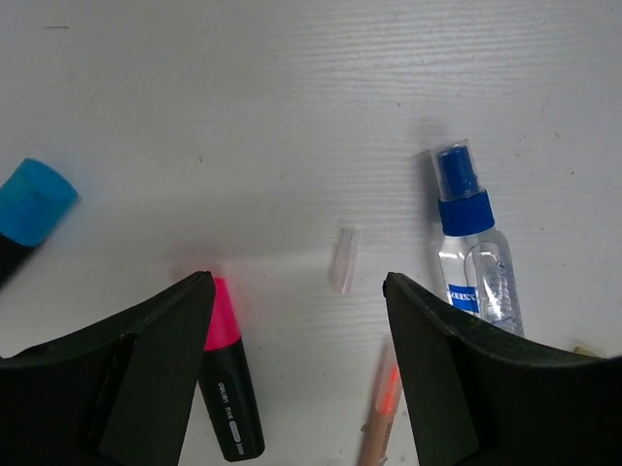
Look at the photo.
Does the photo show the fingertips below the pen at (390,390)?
no
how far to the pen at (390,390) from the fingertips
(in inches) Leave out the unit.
4.0
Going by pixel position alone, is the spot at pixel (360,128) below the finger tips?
no
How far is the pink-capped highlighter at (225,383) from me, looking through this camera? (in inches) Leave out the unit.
7.6
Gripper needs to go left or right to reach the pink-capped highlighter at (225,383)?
left
